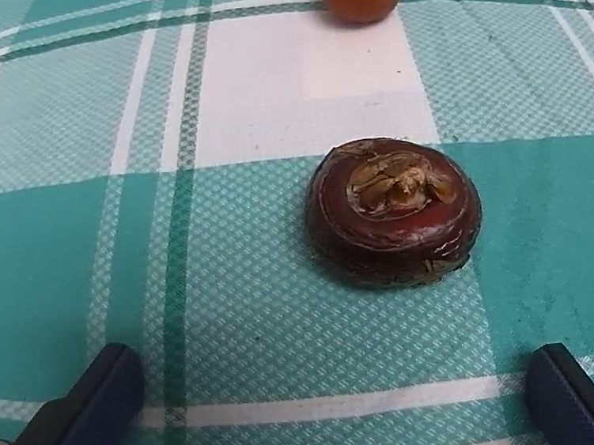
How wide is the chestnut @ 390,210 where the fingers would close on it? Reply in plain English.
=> The span of the chestnut @ 390,210 from edge to edge is 4.4 cm.
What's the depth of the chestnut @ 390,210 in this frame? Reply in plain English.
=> The distance from the camera to the chestnut @ 390,210 is 11.5 cm.
